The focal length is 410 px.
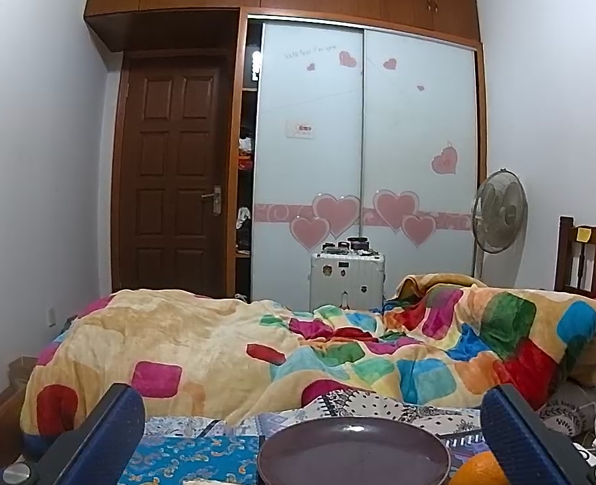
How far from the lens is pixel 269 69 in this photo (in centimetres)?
222.7

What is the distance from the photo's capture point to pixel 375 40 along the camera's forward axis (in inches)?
88.60

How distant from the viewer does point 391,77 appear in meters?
2.273

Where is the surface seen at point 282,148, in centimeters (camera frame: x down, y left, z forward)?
(-52.8, 8.7, 226.3)

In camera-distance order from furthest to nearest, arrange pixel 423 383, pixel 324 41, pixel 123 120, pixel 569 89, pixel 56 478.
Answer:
pixel 123 120 → pixel 324 41 → pixel 569 89 → pixel 423 383 → pixel 56 478

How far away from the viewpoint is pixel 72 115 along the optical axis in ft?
6.934

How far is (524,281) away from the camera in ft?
6.366

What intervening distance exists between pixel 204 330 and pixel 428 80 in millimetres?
2093

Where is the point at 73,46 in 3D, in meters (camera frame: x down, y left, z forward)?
(-1.182, 1.338, 1.967)

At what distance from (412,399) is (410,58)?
2185 mm

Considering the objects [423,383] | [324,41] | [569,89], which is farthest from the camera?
[324,41]

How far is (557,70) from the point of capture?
1609 mm

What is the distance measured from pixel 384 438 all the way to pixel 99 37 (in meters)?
2.928

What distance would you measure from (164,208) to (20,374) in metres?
1.556

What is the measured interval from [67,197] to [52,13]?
108.6 cm

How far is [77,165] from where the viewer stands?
228.2cm

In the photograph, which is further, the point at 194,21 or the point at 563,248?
the point at 194,21

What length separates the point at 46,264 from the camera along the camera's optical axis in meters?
1.889

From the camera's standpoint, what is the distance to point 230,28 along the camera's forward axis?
7.822 ft

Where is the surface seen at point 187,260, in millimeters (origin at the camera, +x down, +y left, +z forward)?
(119, 775, 2785)

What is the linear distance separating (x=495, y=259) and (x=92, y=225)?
2.606 metres

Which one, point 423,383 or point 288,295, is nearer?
point 423,383

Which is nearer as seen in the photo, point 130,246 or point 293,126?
point 293,126
